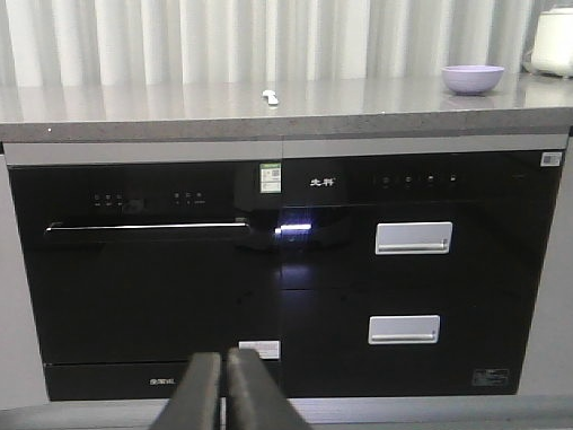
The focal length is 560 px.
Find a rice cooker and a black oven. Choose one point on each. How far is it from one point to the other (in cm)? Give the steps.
Rice cooker: pixel (564, 34), depth ≈ 148.6 cm
Black oven: pixel (376, 275), depth ≈ 128.0 cm
Offset across the image ≈ 83.7 cm
Depth offset = 148.6 − 128.0 = 20.6 cm
Distance = √(offset across the image² + depth offset²) = √(83.7² + 20.6²) = 86.2 cm
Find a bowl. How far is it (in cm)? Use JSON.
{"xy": [464, 79], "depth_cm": 125.5}
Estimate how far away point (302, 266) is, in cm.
127.2
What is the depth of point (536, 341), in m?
1.339
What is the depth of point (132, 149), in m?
1.168
